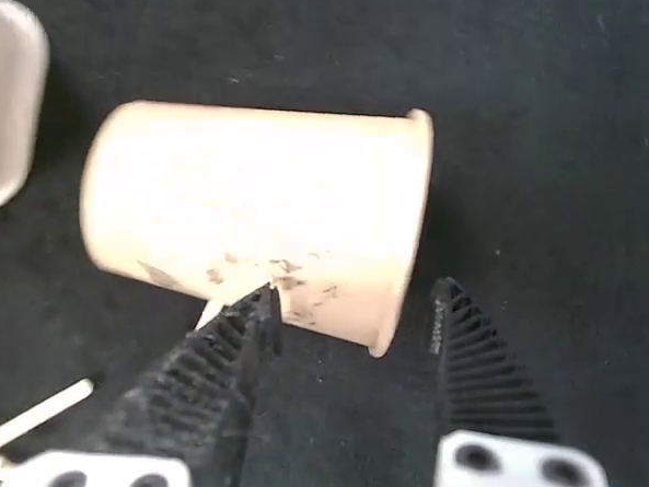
**Question:** how far away is the spot at pixel (124,436) from the camera in this shot
[1] 9 centimeters
[2] 38 centimeters
[3] 81 centimeters
[4] 18 centimeters
**Answer:** [1] 9 centimeters

**Question:** Give me the depth of the spot at pixel (236,84).
[1] 8 centimeters
[2] 18 centimeters
**Answer:** [2] 18 centimeters

**Question:** Distance from the spot at pixel (46,122) to the spot at pixel (524,421)?
[1] 18 centimeters
[2] 8 centimeters
**Answer:** [1] 18 centimeters

**Question:** Can you see whether the spot at pixel (46,122) or the spot at pixel (524,421) is farther from the camera?
[1] the spot at pixel (46,122)
[2] the spot at pixel (524,421)
**Answer:** [1] the spot at pixel (46,122)

**Question:** Now find how far the spot at pixel (622,32) is from the spot at pixel (236,84).
[1] 10 centimeters
[2] 21 centimeters
[3] 7 centimeters
[4] 15 centimeters
**Answer:** [4] 15 centimeters

**Question:** Distance of the spot at pixel (44,389) from the lens?
[1] 10 centimeters
[2] 33 centimeters
[3] 18 centimeters
**Answer:** [3] 18 centimeters

